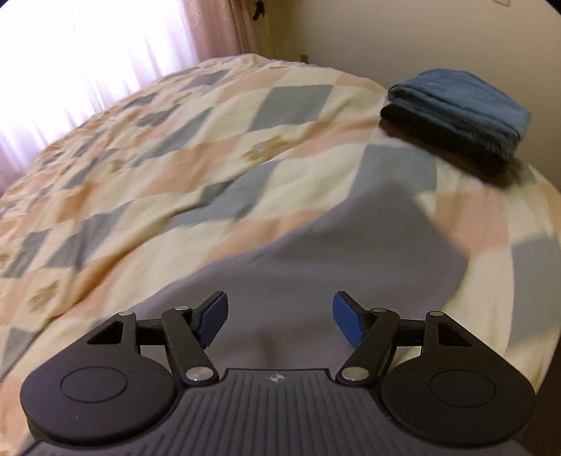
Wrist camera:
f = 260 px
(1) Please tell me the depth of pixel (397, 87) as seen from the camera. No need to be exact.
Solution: It's about 0.36 meters away.
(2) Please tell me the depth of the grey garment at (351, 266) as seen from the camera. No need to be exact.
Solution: It's about 0.24 meters away.
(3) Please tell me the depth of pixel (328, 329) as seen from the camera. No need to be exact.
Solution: It's about 0.21 meters away.
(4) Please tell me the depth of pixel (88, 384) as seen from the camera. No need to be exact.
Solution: It's about 0.04 meters away.
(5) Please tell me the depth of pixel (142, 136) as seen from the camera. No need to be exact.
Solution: It's about 0.61 meters away.
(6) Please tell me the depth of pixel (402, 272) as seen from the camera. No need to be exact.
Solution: It's about 0.23 meters away.
